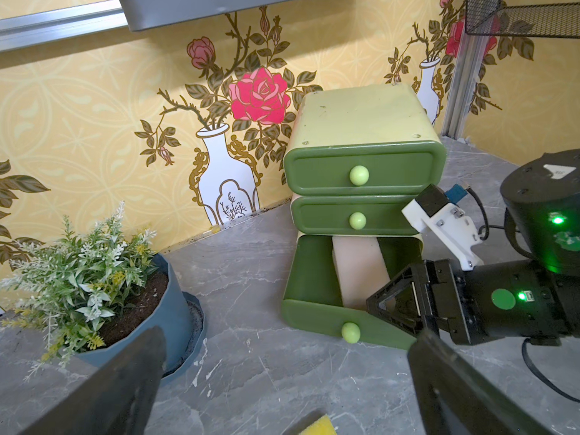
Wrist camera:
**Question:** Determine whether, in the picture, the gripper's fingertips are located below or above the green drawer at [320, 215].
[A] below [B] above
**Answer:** A

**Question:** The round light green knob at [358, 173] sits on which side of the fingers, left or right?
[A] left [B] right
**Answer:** B

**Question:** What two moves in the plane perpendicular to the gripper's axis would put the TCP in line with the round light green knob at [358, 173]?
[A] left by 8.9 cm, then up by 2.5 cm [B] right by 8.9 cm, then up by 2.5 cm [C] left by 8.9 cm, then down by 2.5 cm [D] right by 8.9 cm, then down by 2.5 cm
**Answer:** D

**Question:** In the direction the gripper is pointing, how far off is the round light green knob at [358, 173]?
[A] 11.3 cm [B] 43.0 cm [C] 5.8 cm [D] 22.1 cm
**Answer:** D

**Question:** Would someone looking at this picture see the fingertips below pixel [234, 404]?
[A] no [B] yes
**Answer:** A

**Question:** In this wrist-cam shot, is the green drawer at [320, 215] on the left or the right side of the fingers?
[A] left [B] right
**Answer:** B

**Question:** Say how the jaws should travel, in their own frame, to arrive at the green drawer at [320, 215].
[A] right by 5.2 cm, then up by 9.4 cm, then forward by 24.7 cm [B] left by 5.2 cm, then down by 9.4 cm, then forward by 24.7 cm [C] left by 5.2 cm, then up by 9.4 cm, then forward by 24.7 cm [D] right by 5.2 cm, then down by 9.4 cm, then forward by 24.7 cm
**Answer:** D

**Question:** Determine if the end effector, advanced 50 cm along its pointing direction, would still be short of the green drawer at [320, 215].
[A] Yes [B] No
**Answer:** B

